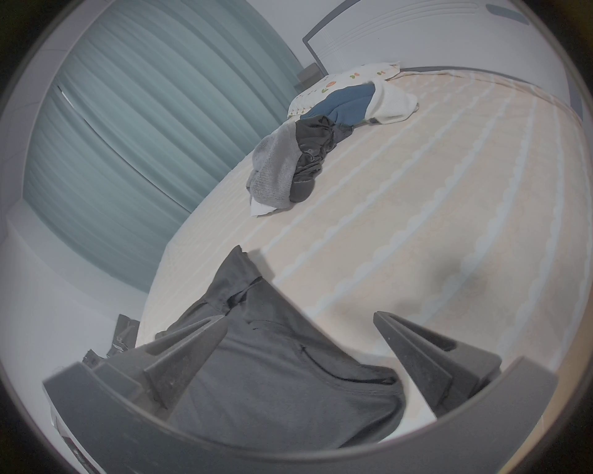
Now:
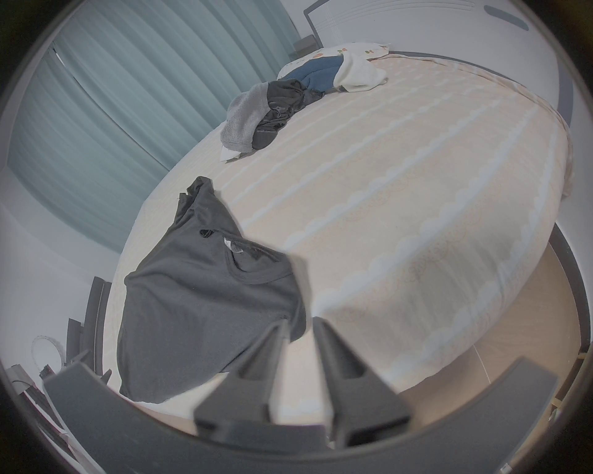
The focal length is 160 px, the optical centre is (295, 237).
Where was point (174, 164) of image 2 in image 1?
[193, 205]
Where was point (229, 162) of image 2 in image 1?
[263, 217]
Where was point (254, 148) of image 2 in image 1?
[292, 201]
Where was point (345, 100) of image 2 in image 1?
[385, 136]
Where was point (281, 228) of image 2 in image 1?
[364, 328]
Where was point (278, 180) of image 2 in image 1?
[340, 253]
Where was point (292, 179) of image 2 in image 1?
[360, 254]
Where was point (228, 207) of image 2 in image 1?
[278, 284]
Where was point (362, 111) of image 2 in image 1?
[412, 151]
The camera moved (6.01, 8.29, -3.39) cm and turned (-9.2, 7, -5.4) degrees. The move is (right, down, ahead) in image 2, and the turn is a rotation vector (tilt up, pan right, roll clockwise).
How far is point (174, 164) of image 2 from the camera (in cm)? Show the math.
Match in image 1: (193, 205)
Lens distortion: too large to triangulate
Depth by eye ≈ 123.0 cm
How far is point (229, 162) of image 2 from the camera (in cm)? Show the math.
Match in image 1: (263, 217)
Lens distortion: too large to triangulate
Depth by eye ≈ 38.3 cm
